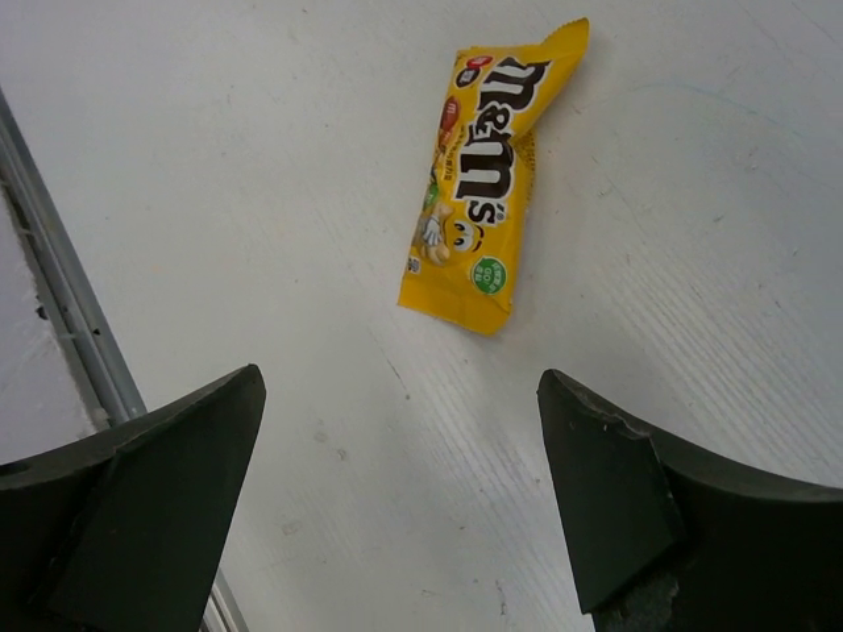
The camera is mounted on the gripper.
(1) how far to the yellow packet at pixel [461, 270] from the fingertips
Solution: 8.9 cm
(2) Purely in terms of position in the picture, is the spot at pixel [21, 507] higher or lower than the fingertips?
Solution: lower
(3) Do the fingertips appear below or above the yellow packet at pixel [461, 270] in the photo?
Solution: below
